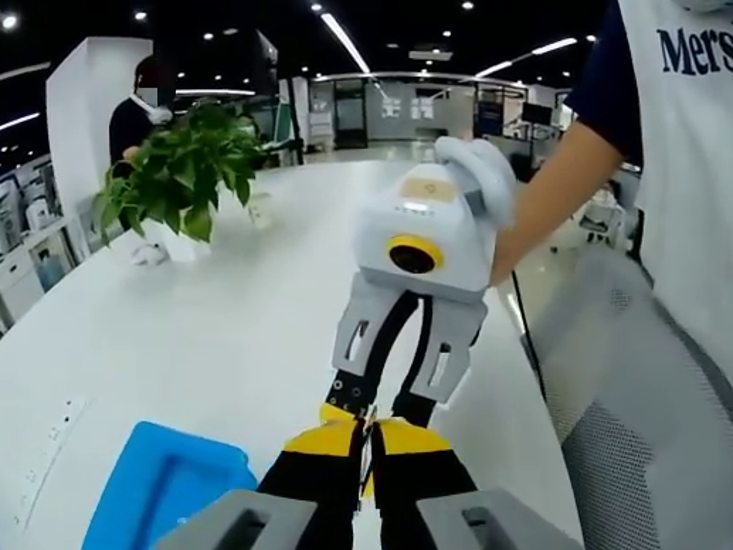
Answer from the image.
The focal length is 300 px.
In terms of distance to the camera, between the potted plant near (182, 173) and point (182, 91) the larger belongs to point (182, 91).
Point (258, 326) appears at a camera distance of 40 centimetres.
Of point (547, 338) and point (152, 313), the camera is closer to point (547, 338).
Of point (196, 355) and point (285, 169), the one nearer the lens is point (196, 355).
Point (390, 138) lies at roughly 597 centimetres from the camera.
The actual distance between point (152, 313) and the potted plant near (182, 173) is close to 25 centimetres.
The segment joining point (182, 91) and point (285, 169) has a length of 438 centimetres.
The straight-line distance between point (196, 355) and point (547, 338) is 46 centimetres.
